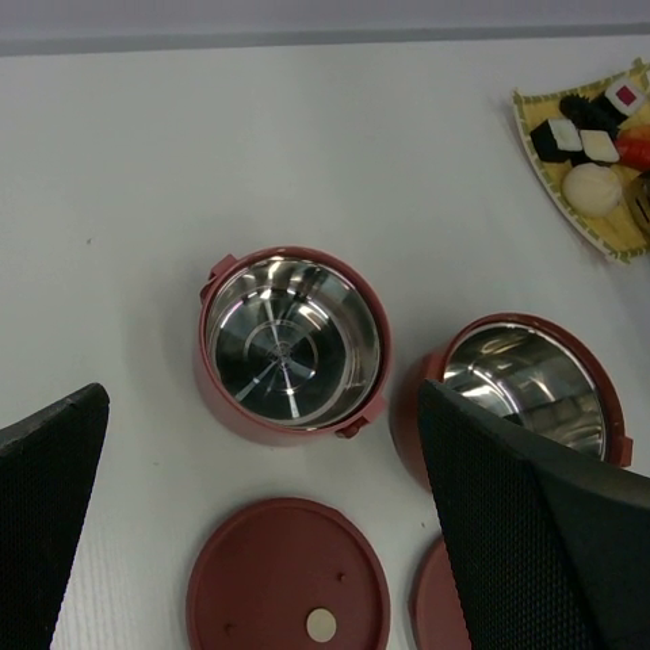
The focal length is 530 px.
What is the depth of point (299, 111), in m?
0.538
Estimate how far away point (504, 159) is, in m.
0.569
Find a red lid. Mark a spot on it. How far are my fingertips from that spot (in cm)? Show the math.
Where the fingertips would meet: pixel (256, 393), depth ≈ 14.9 cm
Red lid: pixel (286, 576), depth ≈ 38.2 cm
Forward = object depth - fingertip depth = 38.2 - 14.9 = 23.3 cm
Right of the fingertips ≈ 1.9 cm
Down from the fingertips ≈ 16.2 cm
Distance = √(forward² + right² + down²) = √(23.3² + 1.9² + 16.2²) = 28.4 cm
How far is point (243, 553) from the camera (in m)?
0.382
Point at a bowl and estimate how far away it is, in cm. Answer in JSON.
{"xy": [523, 369], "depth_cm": 42.5}
